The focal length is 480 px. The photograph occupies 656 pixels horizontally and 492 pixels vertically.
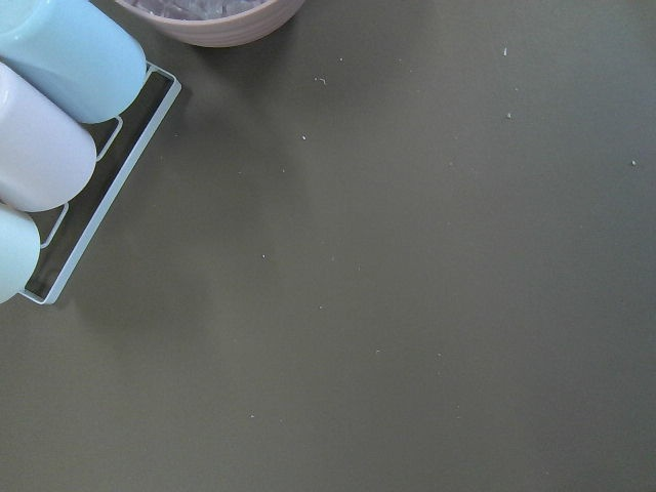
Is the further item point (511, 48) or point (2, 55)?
point (511, 48)

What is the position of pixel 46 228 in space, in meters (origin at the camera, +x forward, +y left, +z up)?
(0.409, 0.242, 0.018)

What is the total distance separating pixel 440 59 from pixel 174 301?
0.313 m

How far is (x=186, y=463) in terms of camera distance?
388 millimetres

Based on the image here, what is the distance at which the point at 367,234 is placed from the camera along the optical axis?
406 millimetres

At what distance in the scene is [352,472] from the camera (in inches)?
15.13

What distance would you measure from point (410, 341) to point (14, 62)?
0.335m

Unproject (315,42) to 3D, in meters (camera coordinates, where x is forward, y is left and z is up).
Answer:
(0.427, 0.012, 0.185)

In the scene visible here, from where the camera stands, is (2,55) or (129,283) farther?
(129,283)

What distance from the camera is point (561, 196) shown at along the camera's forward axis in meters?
0.405

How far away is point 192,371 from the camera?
39.7 centimetres

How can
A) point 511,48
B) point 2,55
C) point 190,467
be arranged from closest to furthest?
point 2,55, point 190,467, point 511,48

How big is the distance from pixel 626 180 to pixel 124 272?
43.6 cm

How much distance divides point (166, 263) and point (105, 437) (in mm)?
151

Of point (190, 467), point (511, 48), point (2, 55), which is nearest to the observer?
point (2, 55)

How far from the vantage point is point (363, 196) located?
1.345 ft

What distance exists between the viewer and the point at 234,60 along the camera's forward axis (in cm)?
42.7

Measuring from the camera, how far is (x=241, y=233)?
0.409 metres

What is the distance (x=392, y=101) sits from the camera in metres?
0.419

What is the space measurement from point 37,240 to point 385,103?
0.962 ft

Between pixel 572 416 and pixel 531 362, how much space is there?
2.09 inches

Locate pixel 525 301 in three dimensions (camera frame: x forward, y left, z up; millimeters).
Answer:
(396, -163, -44)
